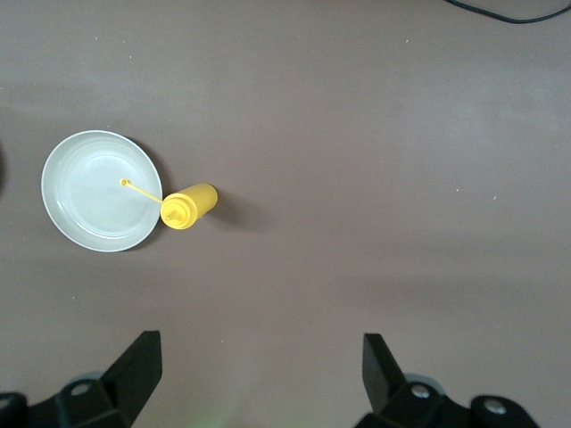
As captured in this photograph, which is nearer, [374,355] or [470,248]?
[374,355]

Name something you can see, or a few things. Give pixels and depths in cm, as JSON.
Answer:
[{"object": "mustard bottle", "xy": [189, 206], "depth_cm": 43.0}]

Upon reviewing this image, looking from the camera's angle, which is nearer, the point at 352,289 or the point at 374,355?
the point at 374,355

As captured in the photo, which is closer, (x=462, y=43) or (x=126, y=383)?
(x=126, y=383)

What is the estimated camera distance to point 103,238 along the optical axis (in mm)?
580

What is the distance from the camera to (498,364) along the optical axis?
0.615 m

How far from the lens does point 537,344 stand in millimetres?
606

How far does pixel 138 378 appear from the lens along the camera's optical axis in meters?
0.128

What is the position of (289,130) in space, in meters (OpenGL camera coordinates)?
(0.003, 0.135, -0.551)

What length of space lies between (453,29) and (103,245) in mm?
656

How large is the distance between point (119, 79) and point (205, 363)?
0.507 meters

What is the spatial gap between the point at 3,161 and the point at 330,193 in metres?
0.547

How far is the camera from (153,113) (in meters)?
0.551

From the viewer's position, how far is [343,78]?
53.6 cm

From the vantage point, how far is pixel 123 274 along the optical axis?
601 millimetres

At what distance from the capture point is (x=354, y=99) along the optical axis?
541 mm

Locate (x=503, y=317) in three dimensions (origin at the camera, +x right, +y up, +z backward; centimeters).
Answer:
(37.9, -18.0, -60.0)

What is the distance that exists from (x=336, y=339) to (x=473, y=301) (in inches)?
9.70
